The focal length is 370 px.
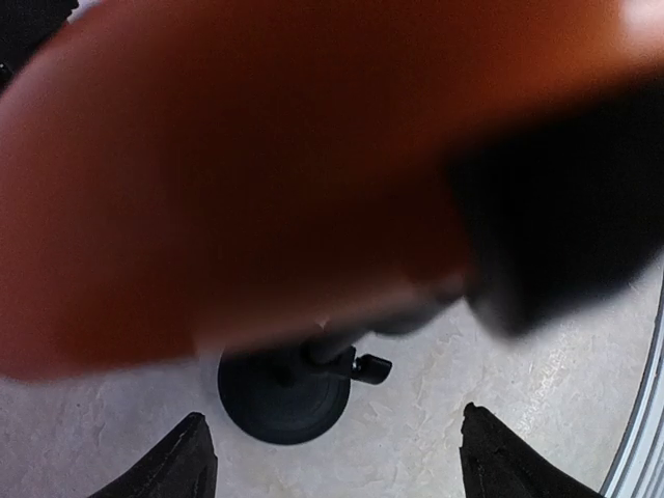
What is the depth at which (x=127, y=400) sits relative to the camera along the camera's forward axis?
0.991 feet

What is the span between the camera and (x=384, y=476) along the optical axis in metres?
0.27

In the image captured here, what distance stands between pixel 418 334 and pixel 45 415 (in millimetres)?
414

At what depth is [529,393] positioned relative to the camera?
29.6 centimetres

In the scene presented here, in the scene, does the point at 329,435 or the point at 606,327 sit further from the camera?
the point at 606,327

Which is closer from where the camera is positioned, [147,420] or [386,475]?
[386,475]

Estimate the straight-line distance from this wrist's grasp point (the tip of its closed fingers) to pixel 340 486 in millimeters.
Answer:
230

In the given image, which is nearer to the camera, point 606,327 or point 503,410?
point 503,410

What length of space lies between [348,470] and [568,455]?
8.39 inches

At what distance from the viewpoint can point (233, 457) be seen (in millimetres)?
281

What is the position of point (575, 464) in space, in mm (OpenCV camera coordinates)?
(234, 207, 257)

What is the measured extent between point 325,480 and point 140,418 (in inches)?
7.24

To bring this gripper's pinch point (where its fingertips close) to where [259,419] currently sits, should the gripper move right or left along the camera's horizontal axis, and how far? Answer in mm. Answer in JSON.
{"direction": "left", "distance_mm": 64}

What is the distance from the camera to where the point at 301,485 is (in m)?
0.27

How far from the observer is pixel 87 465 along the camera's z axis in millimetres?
267

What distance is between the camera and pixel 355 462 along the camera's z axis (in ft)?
0.91

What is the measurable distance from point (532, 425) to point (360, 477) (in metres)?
0.17

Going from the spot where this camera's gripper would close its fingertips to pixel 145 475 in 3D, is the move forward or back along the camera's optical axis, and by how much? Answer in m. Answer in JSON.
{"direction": "back", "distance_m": 0.035}

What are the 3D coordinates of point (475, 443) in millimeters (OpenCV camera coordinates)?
(38, 51, 82)

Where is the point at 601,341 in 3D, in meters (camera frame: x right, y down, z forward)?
(0.288, 0.099, 0.313)

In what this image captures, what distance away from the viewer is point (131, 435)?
286 millimetres

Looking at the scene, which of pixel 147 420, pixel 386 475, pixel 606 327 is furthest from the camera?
pixel 606 327

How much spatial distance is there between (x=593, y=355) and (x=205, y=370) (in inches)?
15.49

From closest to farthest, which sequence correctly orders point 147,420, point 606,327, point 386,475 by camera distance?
point 386,475
point 147,420
point 606,327

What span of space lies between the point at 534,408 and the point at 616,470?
0.13 meters

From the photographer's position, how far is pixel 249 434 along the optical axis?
0.29 metres

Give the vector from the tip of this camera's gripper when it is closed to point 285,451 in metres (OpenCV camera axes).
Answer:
(-0.042, 0.124, 0.189)
